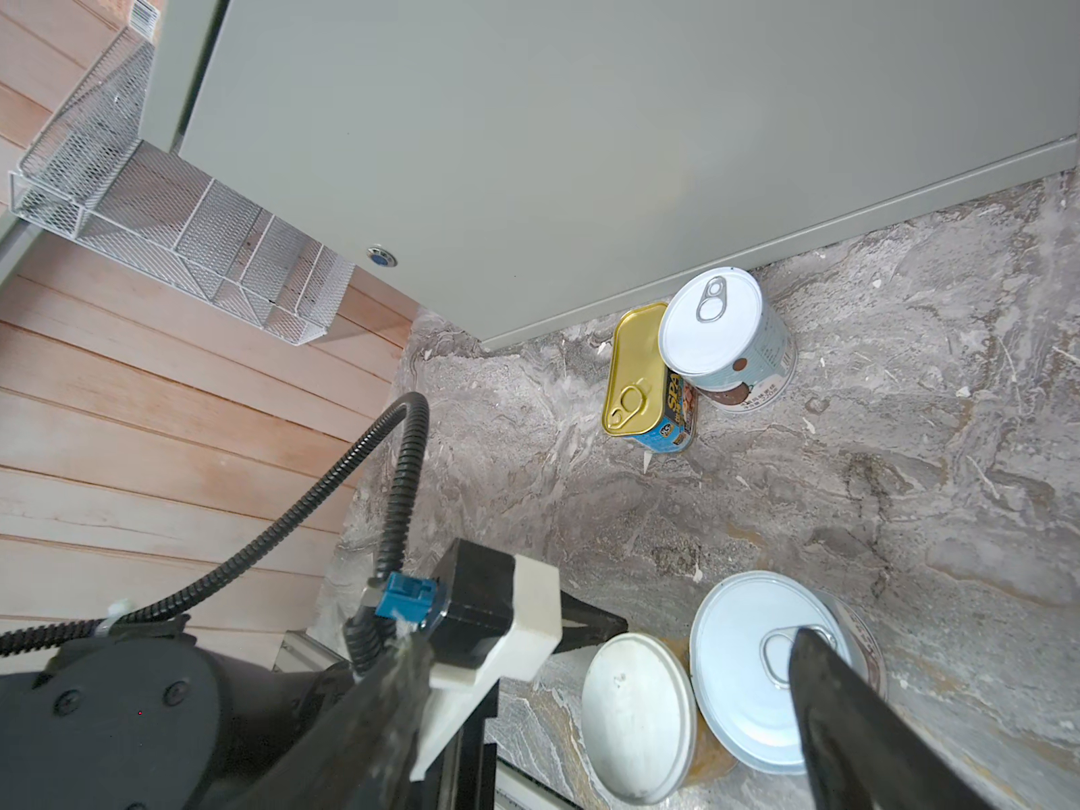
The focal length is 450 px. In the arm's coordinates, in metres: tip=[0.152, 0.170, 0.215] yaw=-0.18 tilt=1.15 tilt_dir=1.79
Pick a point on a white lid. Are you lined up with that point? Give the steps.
White lid: at (714, 310)
Going straight down, the gripper lands at: (862, 667)
Error right in the image ≈ -0.023 m
Error up in the image ≈ 0.192 m
Image right, in the arm's axes = (cos(yaw), sin(yaw)) = (cos(-0.18), sin(-0.18)) = (0.984, -0.179)
Image up, in the arm's axes = (-sin(yaw), cos(yaw)) = (0.179, 0.984)
Move = error right · image right + error up · image up = -0.023 · (0.984, -0.179) + 0.192 · (0.179, 0.984) = (0.012, 0.193) m
Goal = tip + move = (0.152, 0.170) + (0.012, 0.193) = (0.164, 0.363) m
Length of the move = √(0.012² + 0.193²) = 0.193 m
Lined up (within 0.02 m)? 0.193 ≥ 0.02, so no
